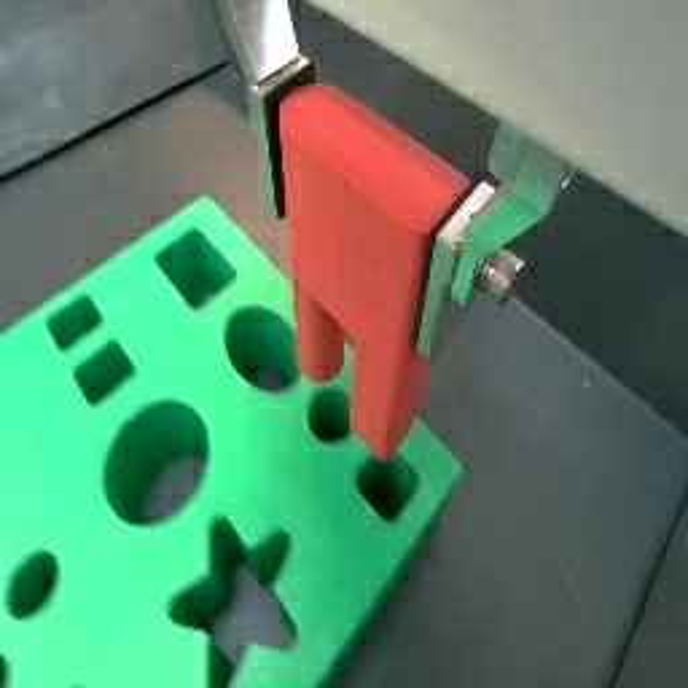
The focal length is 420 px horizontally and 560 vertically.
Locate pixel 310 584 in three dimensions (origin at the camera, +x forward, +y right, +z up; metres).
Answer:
(0.184, -0.011, -0.080)

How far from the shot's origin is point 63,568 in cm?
18.5

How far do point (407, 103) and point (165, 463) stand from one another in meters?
0.27

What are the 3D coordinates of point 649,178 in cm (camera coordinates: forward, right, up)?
(6.2, 4.7, 1.9)

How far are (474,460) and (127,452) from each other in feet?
0.68

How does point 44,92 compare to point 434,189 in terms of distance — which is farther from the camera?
point 44,92

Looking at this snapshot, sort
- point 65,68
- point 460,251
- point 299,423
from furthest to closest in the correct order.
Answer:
point 65,68, point 299,423, point 460,251

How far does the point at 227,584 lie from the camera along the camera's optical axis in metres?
0.22

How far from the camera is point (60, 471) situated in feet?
0.68

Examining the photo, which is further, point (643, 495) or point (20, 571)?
point (643, 495)

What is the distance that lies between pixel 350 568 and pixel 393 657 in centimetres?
5.9

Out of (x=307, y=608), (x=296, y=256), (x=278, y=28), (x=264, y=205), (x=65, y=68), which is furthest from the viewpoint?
(x=65, y=68)

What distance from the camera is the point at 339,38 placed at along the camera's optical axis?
14.04 inches

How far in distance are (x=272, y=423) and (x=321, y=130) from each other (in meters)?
0.13

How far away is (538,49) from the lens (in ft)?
0.21

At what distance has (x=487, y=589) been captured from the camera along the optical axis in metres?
0.23

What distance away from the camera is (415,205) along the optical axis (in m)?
0.11

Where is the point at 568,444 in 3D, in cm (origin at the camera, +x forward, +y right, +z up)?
(27.5, 15.3, -5.0)

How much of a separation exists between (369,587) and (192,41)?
18.68 inches

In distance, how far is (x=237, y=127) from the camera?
1.420 ft

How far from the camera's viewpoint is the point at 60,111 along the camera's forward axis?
0.41 m

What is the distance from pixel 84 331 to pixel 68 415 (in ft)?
0.21

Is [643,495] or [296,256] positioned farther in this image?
[643,495]
